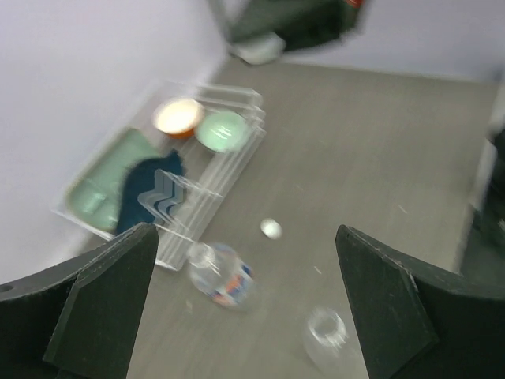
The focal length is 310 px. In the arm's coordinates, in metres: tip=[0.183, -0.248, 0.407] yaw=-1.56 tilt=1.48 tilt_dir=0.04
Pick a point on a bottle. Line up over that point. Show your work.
Bottle: at (219, 274)
Where the gripper would land: (323, 344)
Offset right in the picture ≈ -0.110 m
Offset up in the picture ≈ 0.068 m
Picture right, in the arm's axes = (cos(yaw), sin(yaw)) = (cos(-1.56), sin(-1.56)) = (0.011, -1.000)
Picture up, in the arm's axes = (-sin(yaw), cos(yaw)) = (1.000, 0.011)
Move = offset right · picture right + offset up · picture up = -0.110 · (0.011, -1.000) + 0.068 · (1.000, 0.011) = (0.067, 0.111) m
Target = tip + move = (0.183, -0.248) + (0.067, 0.111) = (0.250, -0.137) m
Length of the move = √(0.067² + 0.111²) = 0.130 m
Lined up before moving (within 0.02 m)? 0.130 ≥ 0.02, so no
